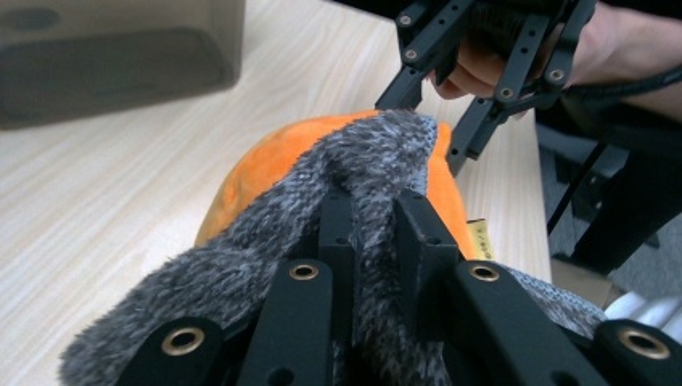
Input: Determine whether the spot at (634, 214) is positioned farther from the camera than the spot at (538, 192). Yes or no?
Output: Yes
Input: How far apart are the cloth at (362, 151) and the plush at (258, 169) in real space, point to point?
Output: ~4.6 cm
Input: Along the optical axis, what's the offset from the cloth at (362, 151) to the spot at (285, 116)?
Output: ~20.9 cm
